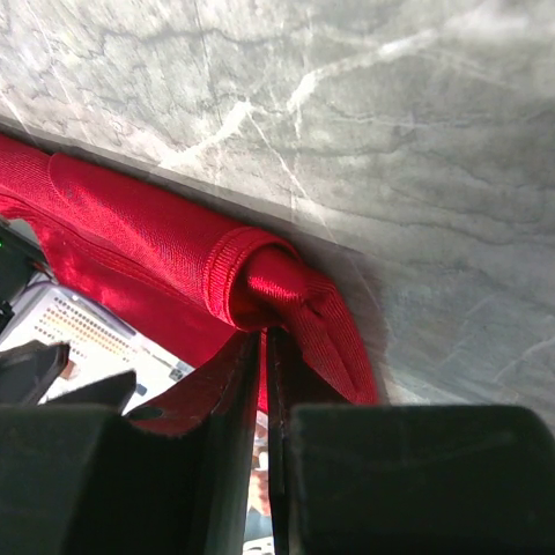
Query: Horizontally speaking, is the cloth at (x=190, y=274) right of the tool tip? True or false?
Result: false
